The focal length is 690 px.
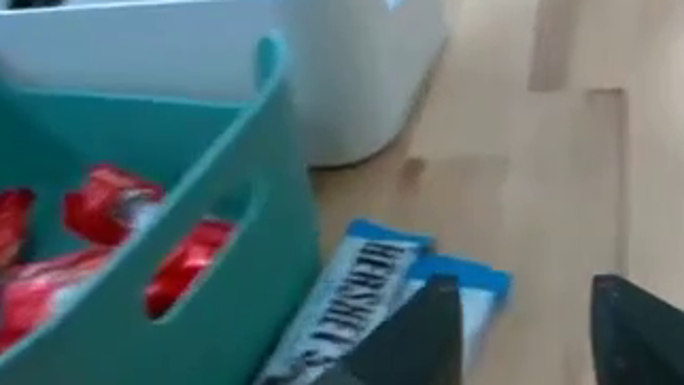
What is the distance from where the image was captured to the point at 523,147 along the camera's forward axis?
0.265 meters

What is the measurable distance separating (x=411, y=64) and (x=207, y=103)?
93mm

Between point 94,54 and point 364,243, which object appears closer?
point 364,243

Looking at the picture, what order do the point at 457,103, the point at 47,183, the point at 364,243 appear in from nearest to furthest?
the point at 364,243, the point at 457,103, the point at 47,183

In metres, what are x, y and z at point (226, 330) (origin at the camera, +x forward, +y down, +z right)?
(0.192, 0.037, -0.030)

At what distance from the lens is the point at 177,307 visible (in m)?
0.173

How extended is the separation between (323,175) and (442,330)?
0.679ft

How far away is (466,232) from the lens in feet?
0.782

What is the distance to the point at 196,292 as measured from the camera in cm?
17.7

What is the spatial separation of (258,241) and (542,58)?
0.178 meters

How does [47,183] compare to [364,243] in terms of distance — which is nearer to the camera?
[364,243]

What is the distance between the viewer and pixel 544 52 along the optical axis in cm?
31.2

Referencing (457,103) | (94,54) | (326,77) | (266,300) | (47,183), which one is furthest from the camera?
(47,183)

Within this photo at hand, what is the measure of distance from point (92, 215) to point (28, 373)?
0.414ft

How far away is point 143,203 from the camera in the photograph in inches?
10.17

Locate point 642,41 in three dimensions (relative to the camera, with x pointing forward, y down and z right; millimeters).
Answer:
(297, -70, 138)

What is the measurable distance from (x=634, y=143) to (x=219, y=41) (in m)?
0.155

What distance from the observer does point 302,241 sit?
22.0cm

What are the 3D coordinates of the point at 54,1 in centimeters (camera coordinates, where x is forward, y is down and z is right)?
(37.2, -9.6, -14.1)

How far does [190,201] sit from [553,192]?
134 millimetres

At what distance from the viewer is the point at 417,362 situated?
75mm

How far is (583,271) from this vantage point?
210mm
